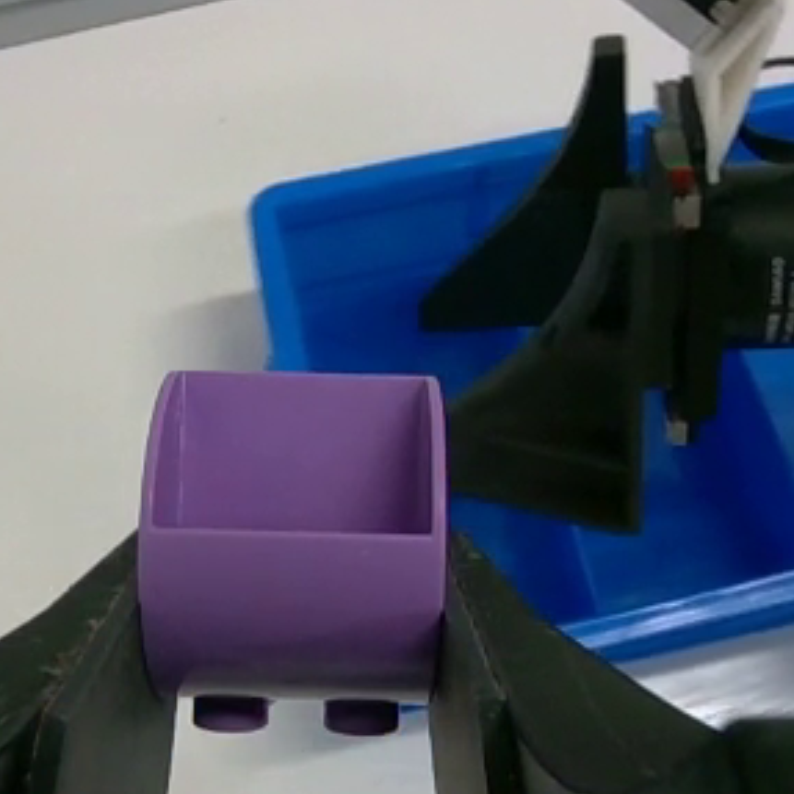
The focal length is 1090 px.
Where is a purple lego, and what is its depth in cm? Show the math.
Pixel: (294, 485)
Endpoints: (291, 374), (291, 695)
Size in the image = 695 − 374 = 321 px
Real size ≈ 3.8 cm
Distance from the camera = focal length × real size ÷ size in the image = 1090 × 3.8 ÷ 321 = 12.9 cm
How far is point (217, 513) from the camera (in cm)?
13.1
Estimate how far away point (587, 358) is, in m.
0.295
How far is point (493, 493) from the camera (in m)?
0.331
